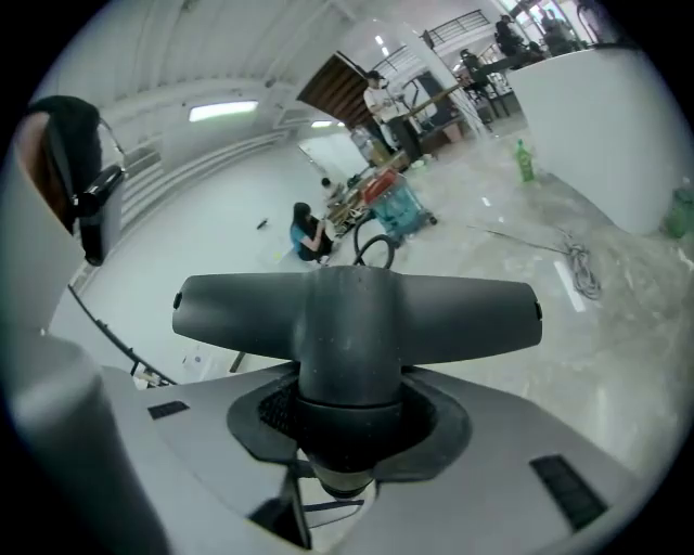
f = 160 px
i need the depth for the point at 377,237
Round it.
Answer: The point at 377,237 appears at a camera distance of 1.0 m.
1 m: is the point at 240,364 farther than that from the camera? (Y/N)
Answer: Y.
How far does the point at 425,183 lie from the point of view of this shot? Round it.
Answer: The distance between the camera and the point at 425,183 comes out to 1.4 m.
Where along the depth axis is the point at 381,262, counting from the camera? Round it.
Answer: The camera is separated from the point at 381,262 by 1.0 m.
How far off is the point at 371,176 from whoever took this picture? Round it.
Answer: The point at 371,176 lies at roughly 2.7 m from the camera.
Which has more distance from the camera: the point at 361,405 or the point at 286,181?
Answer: Between the point at 286,181 and the point at 361,405, the greater distance from the camera belongs to the point at 286,181.
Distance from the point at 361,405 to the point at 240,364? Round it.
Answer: Between the point at 240,364 and the point at 361,405, the distance is 2.5 m.
